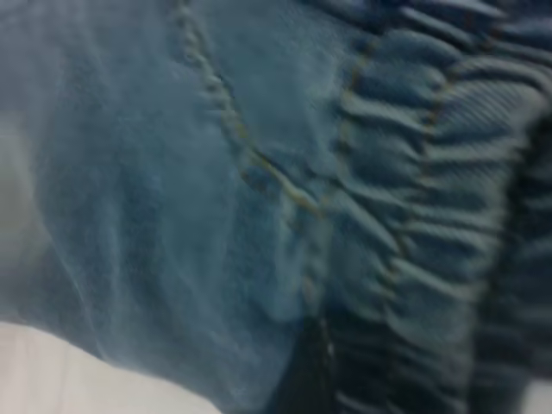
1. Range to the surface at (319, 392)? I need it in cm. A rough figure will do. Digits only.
9
